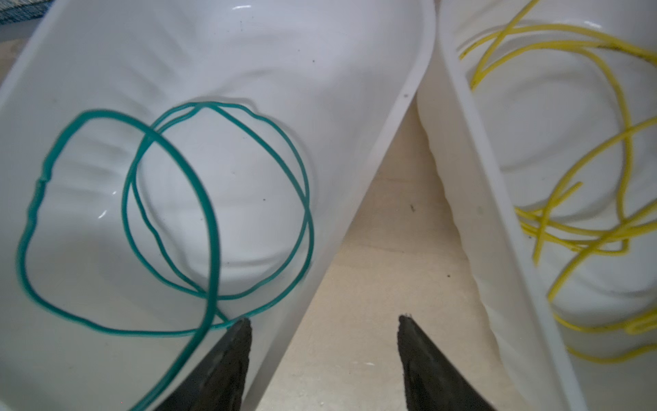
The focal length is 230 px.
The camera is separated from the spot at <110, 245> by 6.2 inches.
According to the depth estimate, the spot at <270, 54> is 6.2 inches from the camera.
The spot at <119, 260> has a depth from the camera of 6.1 inches.
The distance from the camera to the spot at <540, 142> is 6.0 inches.
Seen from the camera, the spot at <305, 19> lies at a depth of 5.9 inches.
